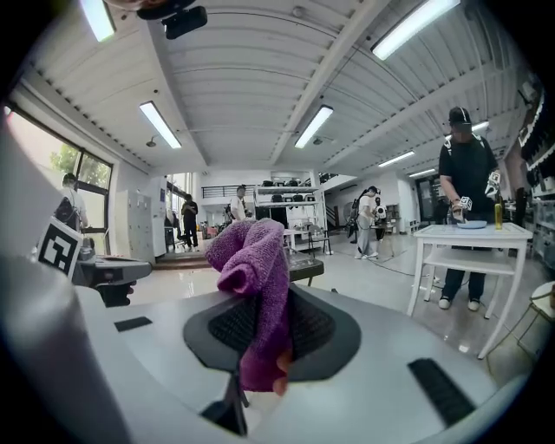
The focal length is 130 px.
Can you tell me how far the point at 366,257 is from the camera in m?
2.552

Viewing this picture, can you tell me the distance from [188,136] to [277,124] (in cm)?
181.6

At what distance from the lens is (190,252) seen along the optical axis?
3.288m

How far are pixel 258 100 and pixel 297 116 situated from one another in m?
0.721

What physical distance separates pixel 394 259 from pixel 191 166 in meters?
5.596

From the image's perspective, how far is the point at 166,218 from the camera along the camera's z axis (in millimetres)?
4037

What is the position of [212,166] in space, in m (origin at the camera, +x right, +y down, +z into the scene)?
(-1.907, -1.539, 3.496)

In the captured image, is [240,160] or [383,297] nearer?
[383,297]

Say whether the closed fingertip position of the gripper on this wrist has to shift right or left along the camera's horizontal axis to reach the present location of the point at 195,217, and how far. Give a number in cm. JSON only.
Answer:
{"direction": "left", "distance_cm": 235.6}

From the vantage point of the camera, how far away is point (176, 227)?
4.405 m

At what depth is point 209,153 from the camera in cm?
313.9

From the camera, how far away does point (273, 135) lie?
2751mm

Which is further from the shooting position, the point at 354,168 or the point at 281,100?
the point at 354,168

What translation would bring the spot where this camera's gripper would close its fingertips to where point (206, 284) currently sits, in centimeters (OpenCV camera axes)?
(-122.0, 109.0, 187.0)

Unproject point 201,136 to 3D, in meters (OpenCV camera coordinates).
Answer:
(-1.679, -1.826, 2.383)

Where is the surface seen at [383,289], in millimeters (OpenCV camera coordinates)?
(1411, 934, 1339)

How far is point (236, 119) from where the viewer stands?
6.837ft

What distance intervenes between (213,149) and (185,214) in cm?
194.3

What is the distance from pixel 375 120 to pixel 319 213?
2948 mm

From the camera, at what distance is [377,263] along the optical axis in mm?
2163

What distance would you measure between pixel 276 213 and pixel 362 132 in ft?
9.556

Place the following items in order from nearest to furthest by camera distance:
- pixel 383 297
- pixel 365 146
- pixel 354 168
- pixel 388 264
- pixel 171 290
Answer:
pixel 383 297 < pixel 171 290 < pixel 388 264 < pixel 365 146 < pixel 354 168

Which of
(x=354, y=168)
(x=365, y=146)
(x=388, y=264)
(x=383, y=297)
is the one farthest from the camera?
(x=354, y=168)

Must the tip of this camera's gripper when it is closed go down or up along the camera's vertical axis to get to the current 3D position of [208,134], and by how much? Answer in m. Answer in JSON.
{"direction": "up", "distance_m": 1.888}

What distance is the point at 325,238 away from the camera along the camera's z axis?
326.4 cm

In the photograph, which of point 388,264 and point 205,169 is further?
point 205,169

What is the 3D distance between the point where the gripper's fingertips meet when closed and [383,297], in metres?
1.906
